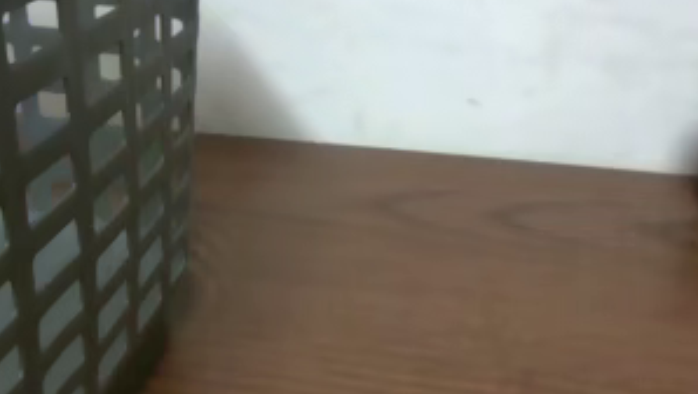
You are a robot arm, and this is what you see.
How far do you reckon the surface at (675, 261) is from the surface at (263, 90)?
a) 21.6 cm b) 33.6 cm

b

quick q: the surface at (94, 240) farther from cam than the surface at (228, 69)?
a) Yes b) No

b

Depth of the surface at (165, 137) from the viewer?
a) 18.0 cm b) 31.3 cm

b

